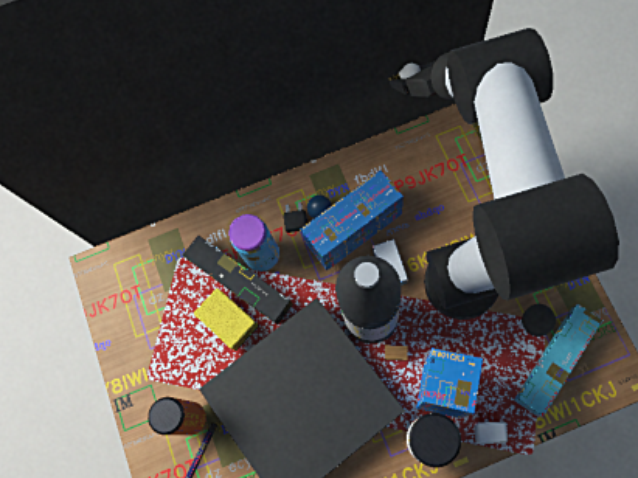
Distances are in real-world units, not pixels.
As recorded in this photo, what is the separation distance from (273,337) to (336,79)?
44.2 centimetres

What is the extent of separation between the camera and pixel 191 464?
1.10 meters

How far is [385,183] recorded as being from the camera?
3.634ft

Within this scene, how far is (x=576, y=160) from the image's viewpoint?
196.5 centimetres

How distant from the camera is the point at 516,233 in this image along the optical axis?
1.961 feet

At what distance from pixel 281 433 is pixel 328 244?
11.73 inches

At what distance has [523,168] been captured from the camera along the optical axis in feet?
2.18

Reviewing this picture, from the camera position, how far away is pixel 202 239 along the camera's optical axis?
116.9cm

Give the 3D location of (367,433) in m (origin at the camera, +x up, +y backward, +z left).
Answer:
(-0.294, -1.052, -0.073)

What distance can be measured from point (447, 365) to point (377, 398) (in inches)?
7.45

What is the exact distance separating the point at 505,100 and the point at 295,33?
37.4cm

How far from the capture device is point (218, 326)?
1125 millimetres

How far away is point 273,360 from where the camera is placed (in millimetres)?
1096

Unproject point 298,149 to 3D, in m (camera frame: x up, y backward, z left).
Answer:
(0.176, -1.365, 0.040)

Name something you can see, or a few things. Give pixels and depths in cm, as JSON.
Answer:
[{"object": "bottle", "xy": [370, 298], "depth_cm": 87.8}, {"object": "can", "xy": [176, 416], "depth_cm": 99.7}, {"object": "box", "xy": [238, 280], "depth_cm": 114.4}, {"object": "cylinder", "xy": [539, 320], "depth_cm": 109.6}]
